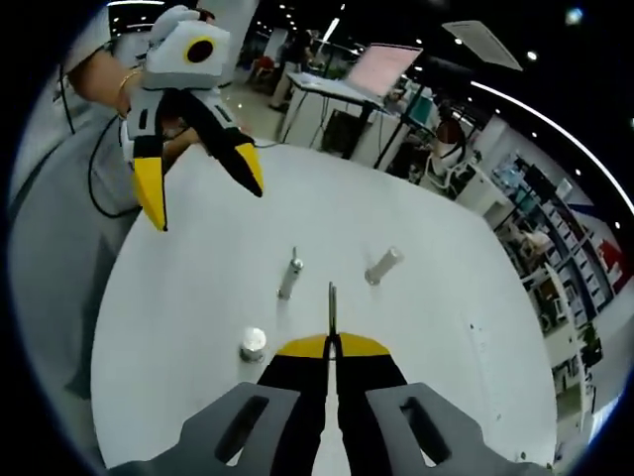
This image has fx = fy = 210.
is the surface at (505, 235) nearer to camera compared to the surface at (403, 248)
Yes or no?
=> No.
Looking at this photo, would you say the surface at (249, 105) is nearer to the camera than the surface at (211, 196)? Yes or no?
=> No.
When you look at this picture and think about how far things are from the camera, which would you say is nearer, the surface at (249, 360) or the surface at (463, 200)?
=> surface at (249, 360)
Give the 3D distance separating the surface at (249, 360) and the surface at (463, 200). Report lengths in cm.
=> 353.7
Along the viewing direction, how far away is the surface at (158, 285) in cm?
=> 17.7
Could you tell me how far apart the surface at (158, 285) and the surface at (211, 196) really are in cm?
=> 16.5
